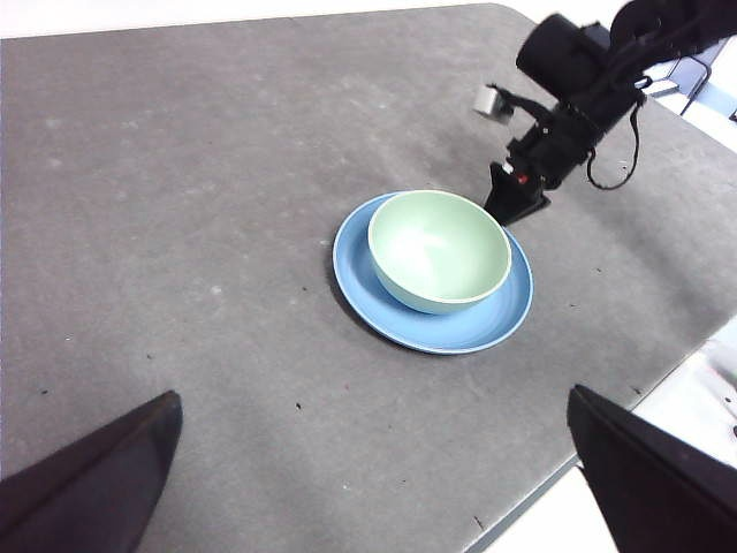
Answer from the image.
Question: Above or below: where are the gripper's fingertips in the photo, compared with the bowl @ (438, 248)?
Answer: Below

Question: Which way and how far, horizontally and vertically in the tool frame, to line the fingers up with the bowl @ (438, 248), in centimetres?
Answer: 6.3 cm to the right, 9.3 cm down

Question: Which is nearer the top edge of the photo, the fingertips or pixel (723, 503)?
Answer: The fingertips

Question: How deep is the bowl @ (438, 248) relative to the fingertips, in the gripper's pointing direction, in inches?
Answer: 16.5 in

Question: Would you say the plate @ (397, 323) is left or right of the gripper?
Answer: Right

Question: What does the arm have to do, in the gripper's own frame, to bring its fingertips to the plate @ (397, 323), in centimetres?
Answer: 1.8 cm to the right, 13.7 cm down, 33.0 cm forward

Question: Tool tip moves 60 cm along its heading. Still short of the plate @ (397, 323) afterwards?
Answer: No

